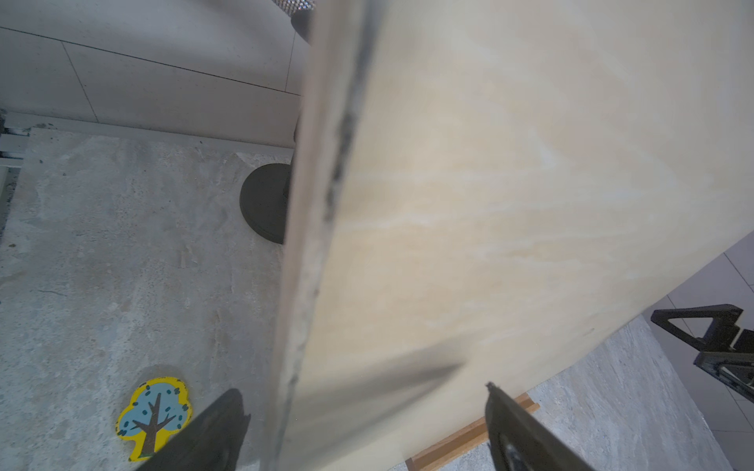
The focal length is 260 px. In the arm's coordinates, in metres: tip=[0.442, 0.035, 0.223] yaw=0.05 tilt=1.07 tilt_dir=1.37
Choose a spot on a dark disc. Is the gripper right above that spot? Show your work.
Dark disc: at (264, 201)
Where the gripper would land: (366, 396)
Error right in the picture: about -0.056 m
Error up in the picture: about 0.213 m
Picture right, in the arm's axes = (cos(yaw), sin(yaw)) = (cos(0.05), sin(0.05)) = (0.999, 0.050)
Picture up, in the arm's axes = (-sin(yaw), cos(yaw)) = (-0.050, 0.999)
Move = error right * picture right + error up * picture up = -0.056 * (0.999, 0.050) + 0.213 * (-0.050, 0.999) = (-0.067, 0.210) m
Goal = tip + move = (0.442, 0.035) + (-0.067, 0.210) = (0.375, 0.245) m
Length of the move = sqrt((-0.067)^2 + 0.210^2) = 0.220 m
Lined up (within 0.02 m)? 0.220 >= 0.02, so no
